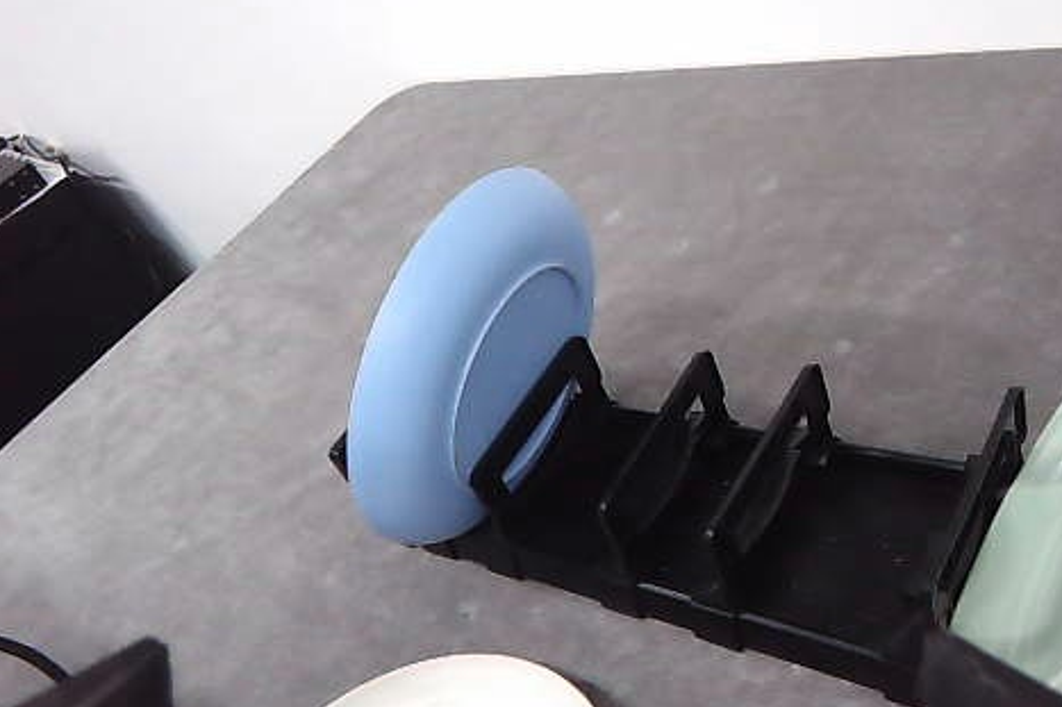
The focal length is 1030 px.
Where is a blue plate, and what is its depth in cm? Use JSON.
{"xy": [490, 289], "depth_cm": 45.9}
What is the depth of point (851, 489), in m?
0.498
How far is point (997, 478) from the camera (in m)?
0.418
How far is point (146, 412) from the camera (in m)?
0.841
